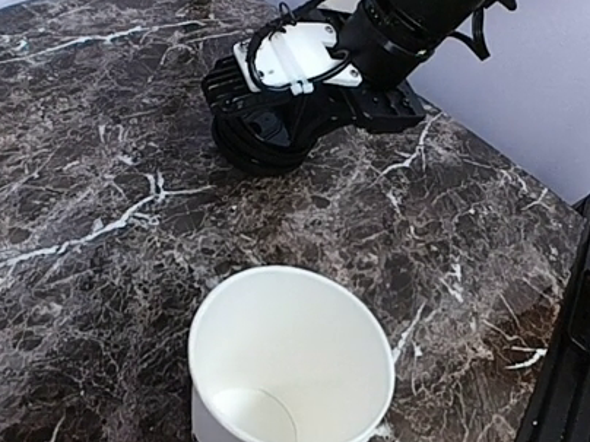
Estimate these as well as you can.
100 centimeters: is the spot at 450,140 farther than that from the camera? no
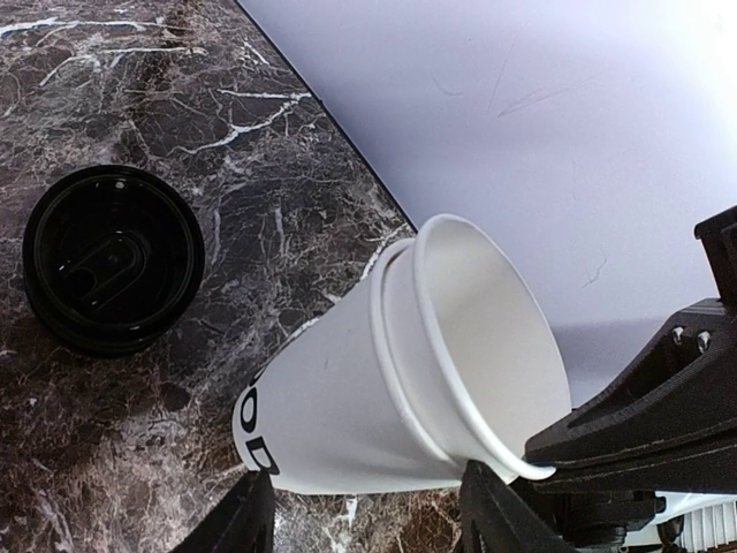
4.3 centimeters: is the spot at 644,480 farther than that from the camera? yes
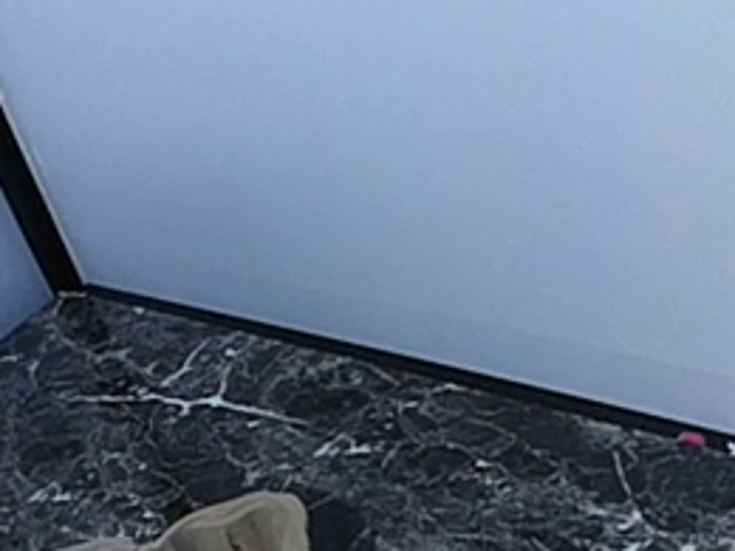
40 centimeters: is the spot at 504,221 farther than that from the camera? yes
